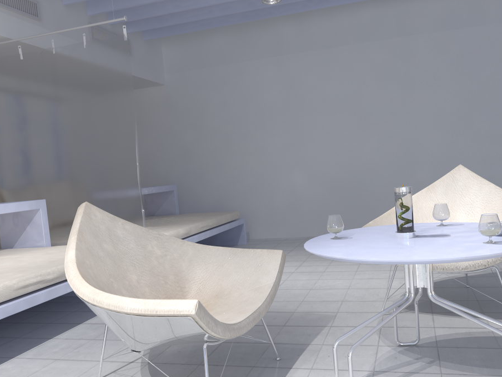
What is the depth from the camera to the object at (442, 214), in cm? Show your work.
Opposite edges: (441, 203), (441, 226)
Real span across the line of sight ≈ 9.3 cm
Span in pixels = 226 − 203 = 23 px
Focal length ≈ 490 px
Depth = focal length × real span / span in pixels = 490 × 9.3 / 23 = 198.1 cm
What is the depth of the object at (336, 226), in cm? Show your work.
Opposite edges: (335, 214), (335, 238)
Real span across the line of sight ≈ 9.4 cm
Span in pixels = 238 − 214 = 24 px
Depth = focal length × real span / span in pixels = 490 × 9.4 / 24 = 191.9 cm
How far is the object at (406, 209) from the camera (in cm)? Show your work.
Opposite edges: (402, 186), (405, 236)
Real span across the line of sight ≈ 18.6 cm
Span in pixels = √((405 − 402)² + (236 − 186)²) = 50 px
Depth = focal length × real span / span in pixels = 490 × 18.6 / 50 = 182.3 cm
